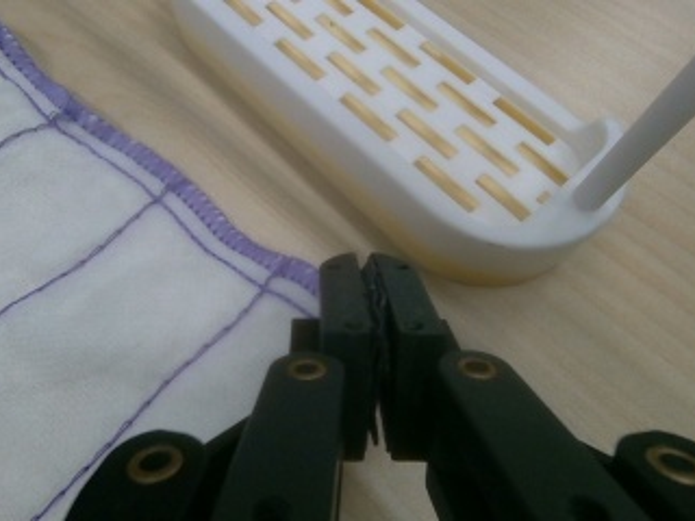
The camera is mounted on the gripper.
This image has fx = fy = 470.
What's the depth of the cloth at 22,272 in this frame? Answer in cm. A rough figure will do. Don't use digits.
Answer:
thirteen centimetres
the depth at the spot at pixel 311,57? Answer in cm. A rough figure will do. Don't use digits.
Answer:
fifteen centimetres
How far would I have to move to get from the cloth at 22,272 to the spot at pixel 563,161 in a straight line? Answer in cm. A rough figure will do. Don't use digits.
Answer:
sixteen centimetres
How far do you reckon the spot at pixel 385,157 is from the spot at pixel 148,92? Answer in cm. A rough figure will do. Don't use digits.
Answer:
nine centimetres
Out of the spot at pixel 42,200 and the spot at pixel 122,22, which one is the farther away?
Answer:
the spot at pixel 122,22
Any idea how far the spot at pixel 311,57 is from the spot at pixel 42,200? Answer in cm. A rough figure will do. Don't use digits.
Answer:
ten centimetres
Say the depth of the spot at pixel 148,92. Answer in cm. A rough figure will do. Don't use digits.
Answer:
sixteen centimetres
